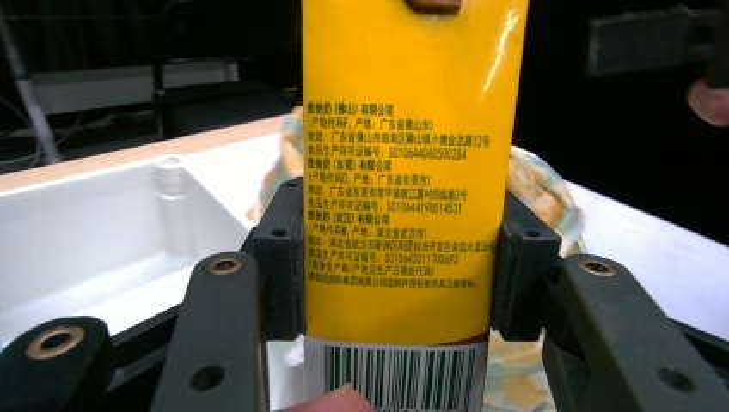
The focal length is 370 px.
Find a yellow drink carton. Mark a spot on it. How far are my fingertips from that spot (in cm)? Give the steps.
Where the fingertips would meet: pixel (397, 212), depth ≈ 11.2 cm
Yellow drink carton: pixel (413, 172), depth ≈ 7.9 cm
Ahead = object depth - fingertip depth = 7.9 - 11.2 = -3.3 cm
Right of the fingertips ≈ 0.1 cm
Down from the fingertips ≈ -0.9 cm
Total distance = √(ahead² + right² + down²) = √((-3.3)² + 0.1² + (-0.9)²) = 3.4 cm
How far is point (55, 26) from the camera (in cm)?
154.6
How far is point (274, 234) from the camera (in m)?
0.078
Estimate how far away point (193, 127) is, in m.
1.016
